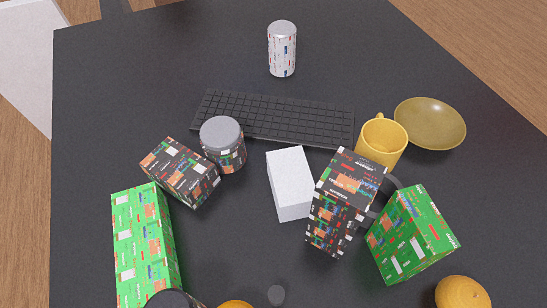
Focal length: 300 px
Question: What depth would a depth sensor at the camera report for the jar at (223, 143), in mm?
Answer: 536 mm

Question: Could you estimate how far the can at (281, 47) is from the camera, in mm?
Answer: 689 mm

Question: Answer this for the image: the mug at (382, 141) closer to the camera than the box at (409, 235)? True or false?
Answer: false

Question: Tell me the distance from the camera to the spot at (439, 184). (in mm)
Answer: 587 mm

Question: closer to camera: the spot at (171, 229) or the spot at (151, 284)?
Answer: the spot at (151, 284)

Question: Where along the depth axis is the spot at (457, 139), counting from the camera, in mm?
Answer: 620 mm

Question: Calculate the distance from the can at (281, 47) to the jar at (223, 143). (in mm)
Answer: 293 mm

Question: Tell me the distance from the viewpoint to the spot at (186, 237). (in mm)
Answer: 539 mm

